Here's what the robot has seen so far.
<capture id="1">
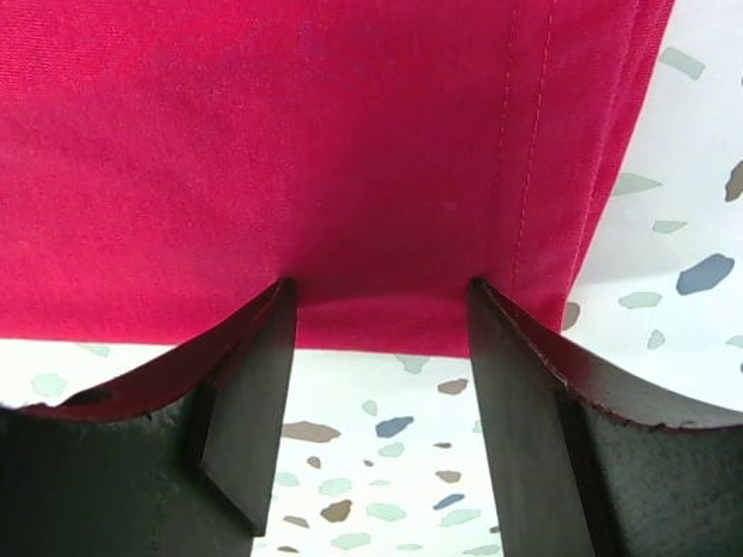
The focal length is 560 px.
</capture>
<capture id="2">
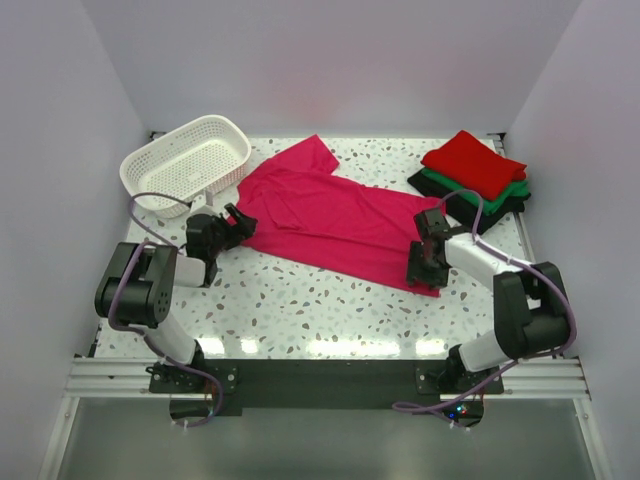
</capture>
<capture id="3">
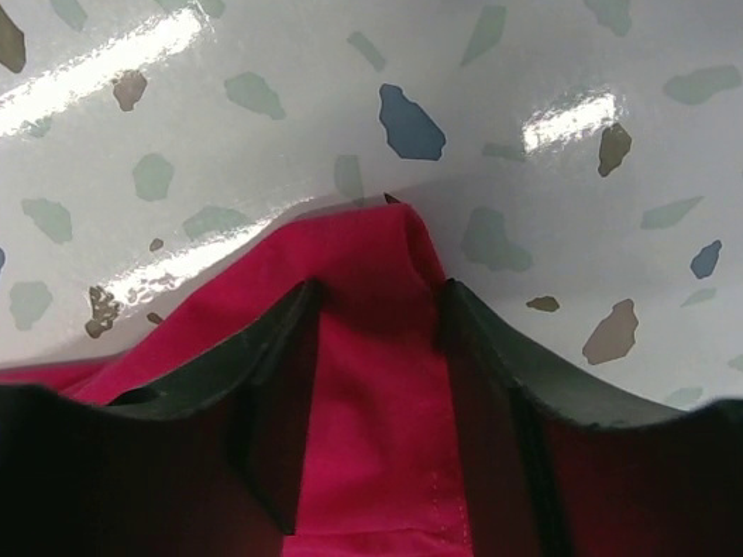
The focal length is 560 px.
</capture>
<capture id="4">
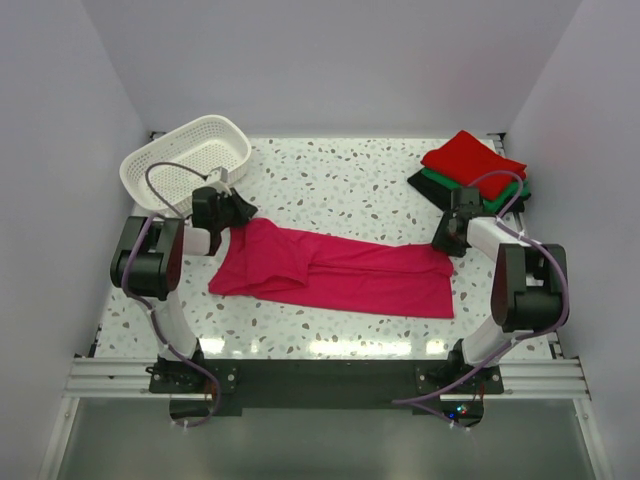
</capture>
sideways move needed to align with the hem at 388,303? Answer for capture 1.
right by 0.2 centimeters
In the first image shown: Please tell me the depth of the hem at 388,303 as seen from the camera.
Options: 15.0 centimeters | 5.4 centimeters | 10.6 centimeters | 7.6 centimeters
15.0 centimeters
